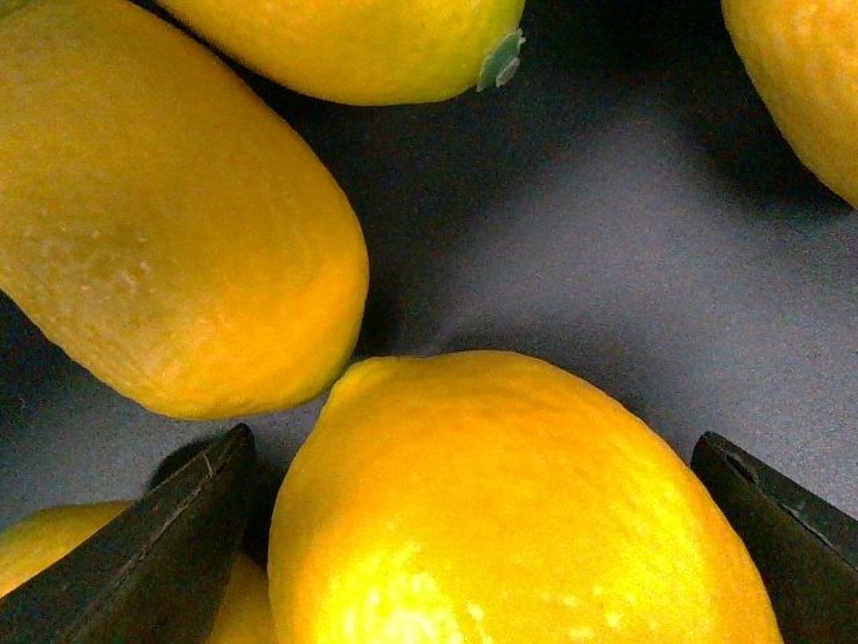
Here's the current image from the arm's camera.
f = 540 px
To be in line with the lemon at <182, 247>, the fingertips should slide 0.04 m left.
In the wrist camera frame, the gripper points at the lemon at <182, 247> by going up.
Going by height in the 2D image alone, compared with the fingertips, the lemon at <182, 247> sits higher.
